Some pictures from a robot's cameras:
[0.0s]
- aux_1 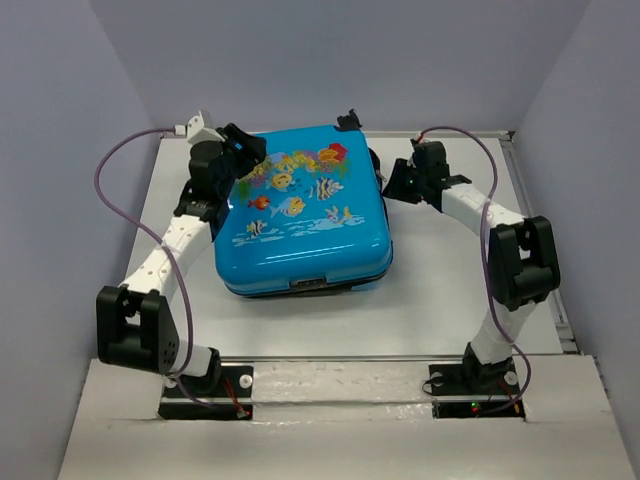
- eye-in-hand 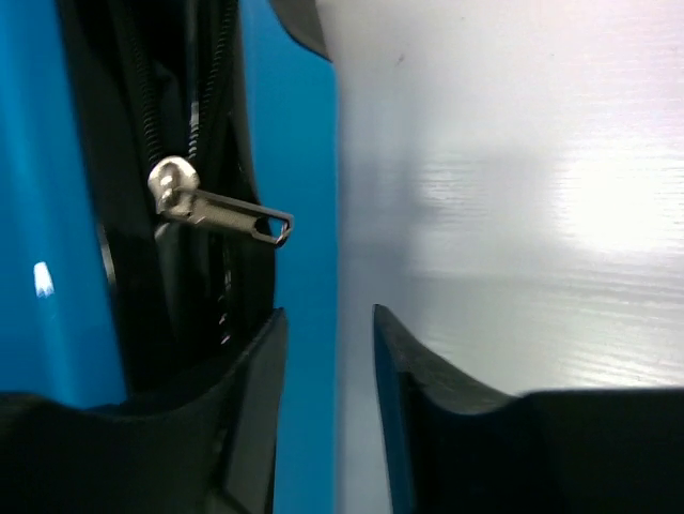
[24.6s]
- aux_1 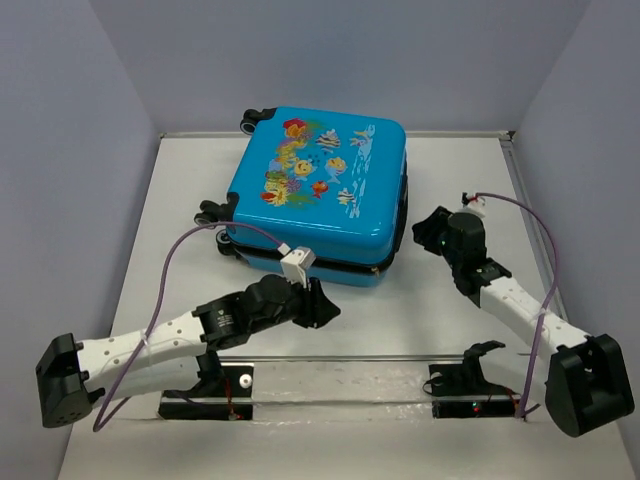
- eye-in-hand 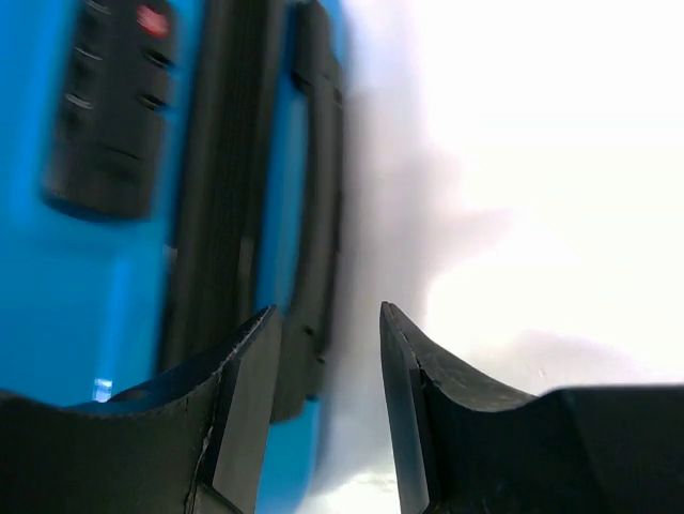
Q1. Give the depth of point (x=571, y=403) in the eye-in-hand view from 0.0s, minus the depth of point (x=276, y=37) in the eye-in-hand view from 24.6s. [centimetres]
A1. -15.4

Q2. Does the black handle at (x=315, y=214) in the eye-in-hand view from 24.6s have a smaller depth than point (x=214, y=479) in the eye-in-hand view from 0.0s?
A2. No.

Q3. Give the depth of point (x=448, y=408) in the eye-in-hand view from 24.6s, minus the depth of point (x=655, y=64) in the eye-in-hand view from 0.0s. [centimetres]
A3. -11.0

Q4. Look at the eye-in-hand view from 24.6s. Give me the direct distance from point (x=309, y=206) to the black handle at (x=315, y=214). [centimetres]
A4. 0.5

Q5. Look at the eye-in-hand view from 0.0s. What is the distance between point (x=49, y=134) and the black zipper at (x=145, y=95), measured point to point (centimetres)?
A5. 2.7

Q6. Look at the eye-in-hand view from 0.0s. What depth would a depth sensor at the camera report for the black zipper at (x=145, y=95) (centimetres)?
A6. 11.6

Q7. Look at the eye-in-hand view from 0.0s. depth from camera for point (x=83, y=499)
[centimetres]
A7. 4.0

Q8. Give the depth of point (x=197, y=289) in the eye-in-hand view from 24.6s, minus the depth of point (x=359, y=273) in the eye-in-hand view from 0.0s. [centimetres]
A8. -9.1

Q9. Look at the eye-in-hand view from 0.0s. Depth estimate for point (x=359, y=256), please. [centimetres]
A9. 24.2

